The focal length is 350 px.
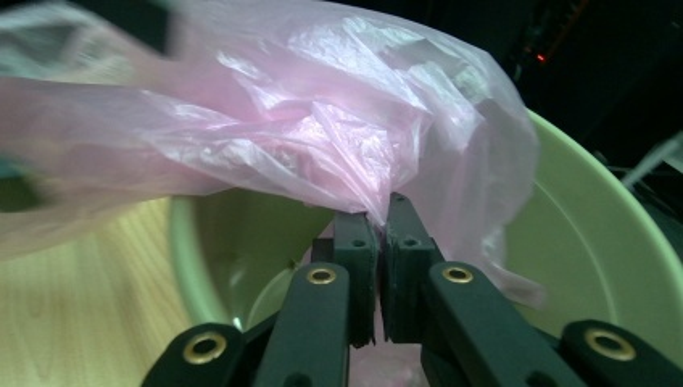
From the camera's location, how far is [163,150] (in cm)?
9.7

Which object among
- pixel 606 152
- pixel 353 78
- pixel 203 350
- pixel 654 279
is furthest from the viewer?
pixel 606 152

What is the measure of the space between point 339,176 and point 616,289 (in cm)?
16.1

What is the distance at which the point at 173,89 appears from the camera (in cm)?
12.0

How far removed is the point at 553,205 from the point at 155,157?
210 millimetres

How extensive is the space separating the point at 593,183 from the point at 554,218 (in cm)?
2.9

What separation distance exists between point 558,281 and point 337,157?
0.563ft

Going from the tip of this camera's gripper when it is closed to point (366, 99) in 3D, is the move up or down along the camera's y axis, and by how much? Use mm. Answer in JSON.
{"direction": "up", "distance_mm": 42}

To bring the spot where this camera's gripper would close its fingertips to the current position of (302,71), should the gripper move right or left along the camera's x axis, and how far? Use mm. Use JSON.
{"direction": "left", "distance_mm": 23}

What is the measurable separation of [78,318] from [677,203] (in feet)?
7.19

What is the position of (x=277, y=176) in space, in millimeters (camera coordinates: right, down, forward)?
(-17, -5, 97)

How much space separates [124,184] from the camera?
0.355 ft

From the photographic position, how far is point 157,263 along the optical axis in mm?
302

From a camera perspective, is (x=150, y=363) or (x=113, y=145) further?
(x=150, y=363)

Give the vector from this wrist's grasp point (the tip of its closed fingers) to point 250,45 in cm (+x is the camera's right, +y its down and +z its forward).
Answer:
(-4.1, -6.2, 1.3)

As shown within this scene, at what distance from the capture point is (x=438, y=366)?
0.230 feet

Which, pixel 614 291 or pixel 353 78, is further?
pixel 614 291

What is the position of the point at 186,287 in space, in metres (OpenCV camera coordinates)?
(-0.042, 0.025, 0.095)

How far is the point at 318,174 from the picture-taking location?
0.10 meters

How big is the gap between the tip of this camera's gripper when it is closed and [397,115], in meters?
0.04

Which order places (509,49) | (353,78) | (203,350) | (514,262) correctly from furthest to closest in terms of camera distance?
1. (509,49)
2. (514,262)
3. (353,78)
4. (203,350)

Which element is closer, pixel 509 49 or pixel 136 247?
pixel 136 247

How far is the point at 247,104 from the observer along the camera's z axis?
0.12m

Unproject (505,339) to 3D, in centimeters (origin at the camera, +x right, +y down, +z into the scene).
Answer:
(2.5, 2.2, 5.4)

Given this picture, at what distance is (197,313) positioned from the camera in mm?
91

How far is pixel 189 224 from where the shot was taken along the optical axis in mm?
112
